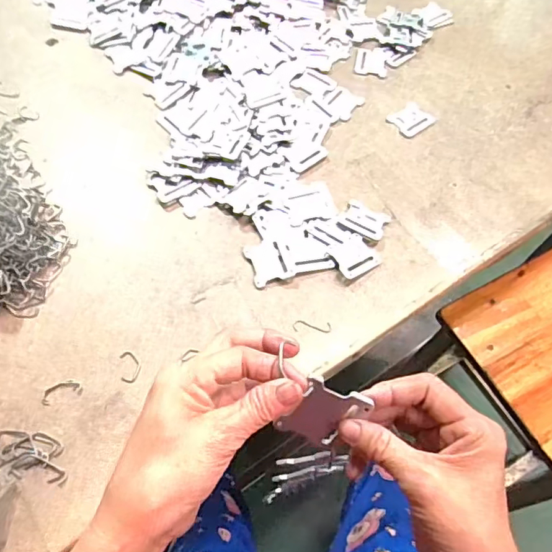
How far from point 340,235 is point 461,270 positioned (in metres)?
0.14

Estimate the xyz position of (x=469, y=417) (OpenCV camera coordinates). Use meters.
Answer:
(0.108, 0.079, 0.273)

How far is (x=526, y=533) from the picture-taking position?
1.18m

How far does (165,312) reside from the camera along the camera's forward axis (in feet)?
1.62

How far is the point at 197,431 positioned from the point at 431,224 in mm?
408

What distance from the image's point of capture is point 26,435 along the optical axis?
42.9cm

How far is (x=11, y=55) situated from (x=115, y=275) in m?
0.39

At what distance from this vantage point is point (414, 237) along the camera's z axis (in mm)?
556

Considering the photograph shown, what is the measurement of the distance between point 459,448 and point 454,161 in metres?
0.44

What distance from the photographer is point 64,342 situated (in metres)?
0.47

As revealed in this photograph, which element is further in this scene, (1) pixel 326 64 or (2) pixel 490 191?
(1) pixel 326 64

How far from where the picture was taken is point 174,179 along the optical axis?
570 millimetres

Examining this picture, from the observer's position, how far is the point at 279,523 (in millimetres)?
1138

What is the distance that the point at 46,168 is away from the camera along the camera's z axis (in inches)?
22.65

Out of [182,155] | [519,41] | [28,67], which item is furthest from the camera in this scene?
[519,41]

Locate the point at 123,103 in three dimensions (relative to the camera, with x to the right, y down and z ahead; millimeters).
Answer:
(-195, -221, 630)

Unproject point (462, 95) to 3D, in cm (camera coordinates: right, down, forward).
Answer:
(25.4, -24.6, 67.3)

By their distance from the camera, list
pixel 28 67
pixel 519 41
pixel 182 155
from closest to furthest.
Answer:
pixel 182 155
pixel 28 67
pixel 519 41

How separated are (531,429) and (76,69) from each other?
2.481ft

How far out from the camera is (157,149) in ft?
1.92

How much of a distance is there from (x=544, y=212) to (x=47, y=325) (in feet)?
1.84

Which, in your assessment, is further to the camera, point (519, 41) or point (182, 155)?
point (519, 41)

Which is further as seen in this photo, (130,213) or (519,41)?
(519,41)
